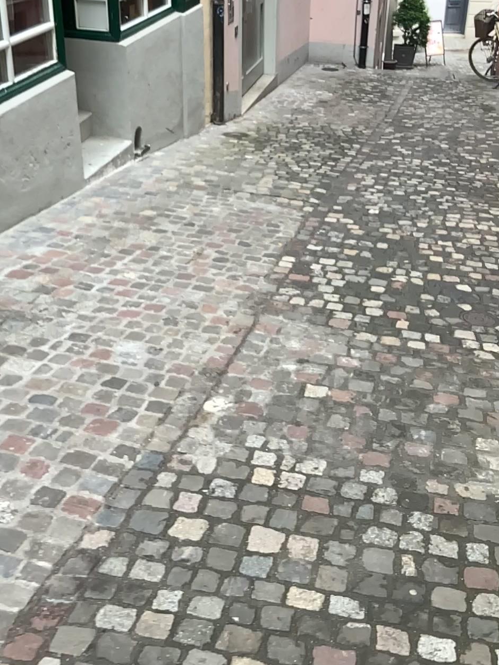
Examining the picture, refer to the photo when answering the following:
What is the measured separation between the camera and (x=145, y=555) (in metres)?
2.39

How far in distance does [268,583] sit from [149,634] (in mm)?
354

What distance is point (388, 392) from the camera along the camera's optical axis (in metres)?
3.31

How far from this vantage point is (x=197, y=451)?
288cm

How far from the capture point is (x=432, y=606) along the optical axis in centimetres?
225

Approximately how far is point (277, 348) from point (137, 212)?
5.55ft

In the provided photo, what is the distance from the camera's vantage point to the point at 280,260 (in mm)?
4442

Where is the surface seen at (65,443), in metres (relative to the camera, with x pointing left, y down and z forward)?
(0.60, 0.36, 2.86)

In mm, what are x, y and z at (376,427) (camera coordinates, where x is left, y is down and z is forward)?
(-456, 340, 3062)

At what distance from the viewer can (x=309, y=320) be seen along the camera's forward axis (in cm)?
385

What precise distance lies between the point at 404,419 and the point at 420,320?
2.98 feet

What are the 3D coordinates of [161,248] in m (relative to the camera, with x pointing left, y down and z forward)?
(0.47, -0.44, 4.48)

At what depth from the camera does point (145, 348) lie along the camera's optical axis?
139 inches

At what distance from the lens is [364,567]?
7.82 feet

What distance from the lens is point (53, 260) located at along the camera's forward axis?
4255 mm
